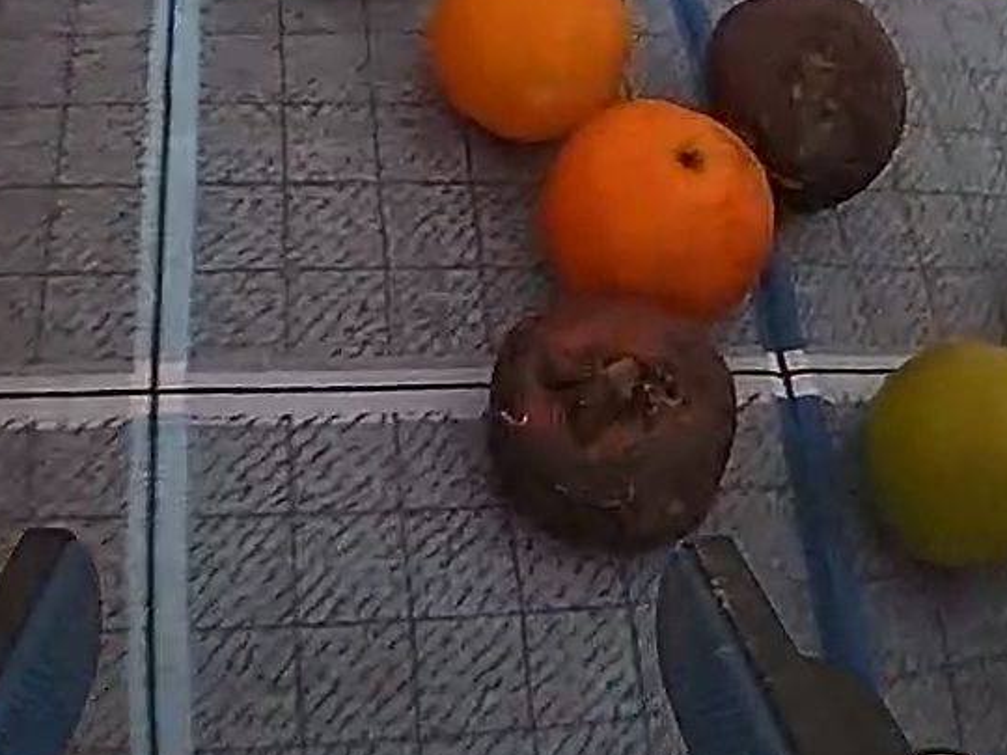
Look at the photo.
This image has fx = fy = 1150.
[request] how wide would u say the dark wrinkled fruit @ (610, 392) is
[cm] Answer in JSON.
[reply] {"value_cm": 3.5}
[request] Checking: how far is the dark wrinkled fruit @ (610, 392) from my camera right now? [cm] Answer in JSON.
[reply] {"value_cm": 15.3}
